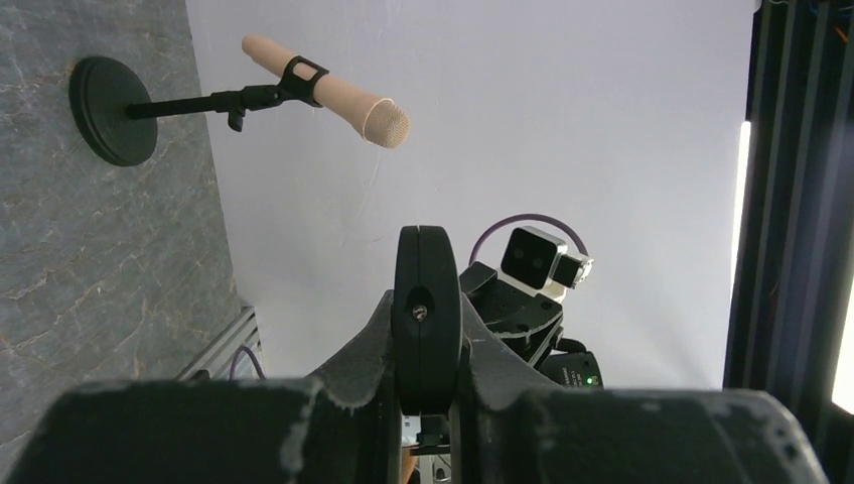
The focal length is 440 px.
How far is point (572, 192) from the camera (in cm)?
78.9
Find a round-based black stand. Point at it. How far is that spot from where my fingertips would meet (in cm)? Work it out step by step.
Where the fingertips would meet: pixel (427, 299), depth ≈ 14.9 cm
Round-based black stand: pixel (108, 88), depth ≈ 45.3 cm
Ahead = object depth − fingertip depth = 45.3 − 14.9 = 30.4 cm
Right of the fingertips ≈ -34.1 cm
Down from the fingertips ≈ -18.2 cm
Straight-line distance = √(ahead² + right² + down²) = √(30.4² + (-34.1)² + (-18.2)²) = 49.2 cm
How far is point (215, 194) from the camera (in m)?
0.709
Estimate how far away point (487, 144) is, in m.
0.766
